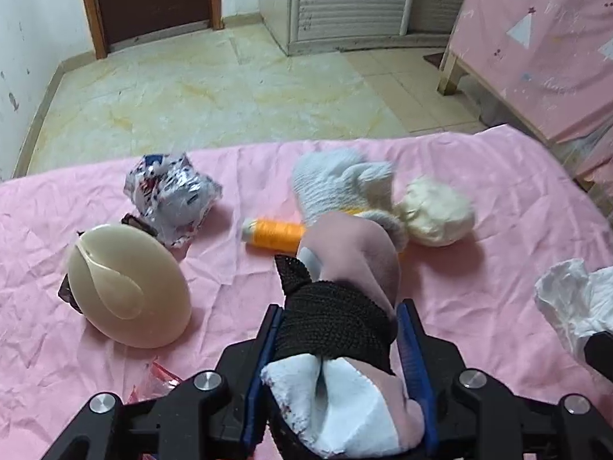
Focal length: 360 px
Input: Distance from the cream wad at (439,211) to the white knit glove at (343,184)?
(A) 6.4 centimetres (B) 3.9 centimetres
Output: A
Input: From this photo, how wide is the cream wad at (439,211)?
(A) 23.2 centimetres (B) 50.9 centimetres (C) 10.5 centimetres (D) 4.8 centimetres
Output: D
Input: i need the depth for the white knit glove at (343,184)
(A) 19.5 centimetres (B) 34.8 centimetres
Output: A
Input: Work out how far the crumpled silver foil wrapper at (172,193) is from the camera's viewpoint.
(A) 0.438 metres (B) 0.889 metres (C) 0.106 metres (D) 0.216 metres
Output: D
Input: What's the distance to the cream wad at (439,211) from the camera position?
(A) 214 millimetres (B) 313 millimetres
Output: A
